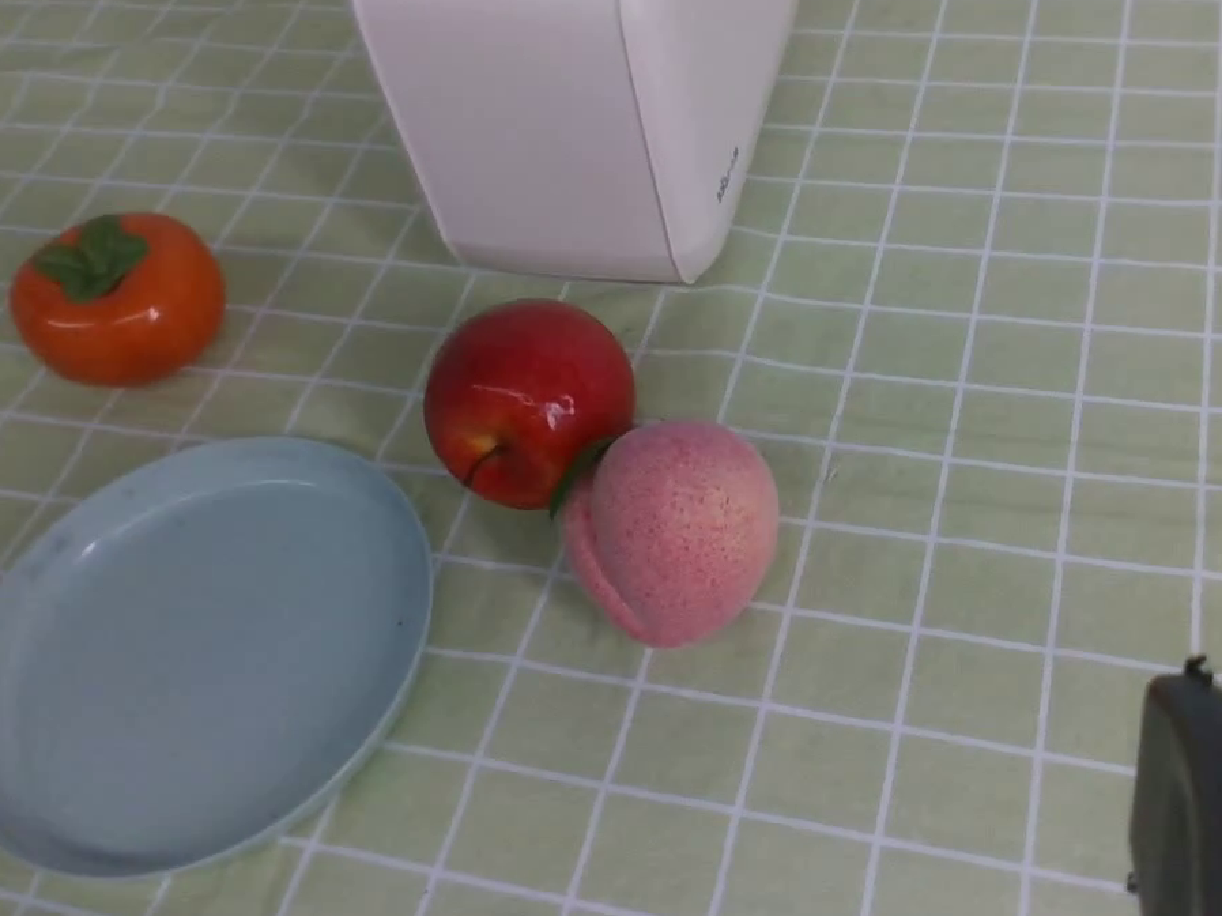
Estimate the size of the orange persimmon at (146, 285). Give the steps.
True size ≈ 8.7 cm
Opposite edges: (33, 352), (209, 249)
Size in pixels = √((209 − 33)² + (352 − 249)²) = 204 px
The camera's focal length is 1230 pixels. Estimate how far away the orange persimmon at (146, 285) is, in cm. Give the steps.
Distance = focal length × true size / size in pixels = 1230 × 8.7 / 204 = 52.5 cm
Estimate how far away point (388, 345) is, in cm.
57.9
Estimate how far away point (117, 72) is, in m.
0.761
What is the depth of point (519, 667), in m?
0.465
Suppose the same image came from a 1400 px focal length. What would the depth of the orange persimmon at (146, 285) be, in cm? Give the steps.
Distance = focal length × true size / size in pixels = 1400 × 8.7 / 204 = 59.7 cm
